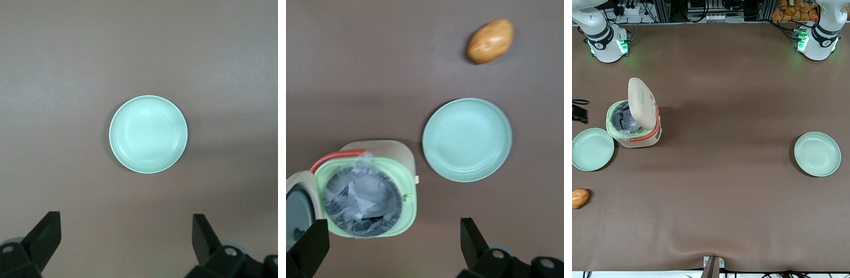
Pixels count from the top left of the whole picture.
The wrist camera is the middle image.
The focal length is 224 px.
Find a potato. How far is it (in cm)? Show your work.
Location: (490, 41)
Edges: (481, 27), (500, 55)
Span in the image = √((500 - 481)² + (55 - 27)²) = 34 px
True span ≈ 6.7 cm
Distance from the camera = focal length · true span / span in the image = 224 · 6.7 / 34 = 44.1 cm
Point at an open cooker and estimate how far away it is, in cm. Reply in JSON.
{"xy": [409, 192], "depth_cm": 38.2}
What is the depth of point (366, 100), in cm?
52.3
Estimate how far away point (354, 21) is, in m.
0.480
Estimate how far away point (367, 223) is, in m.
0.392
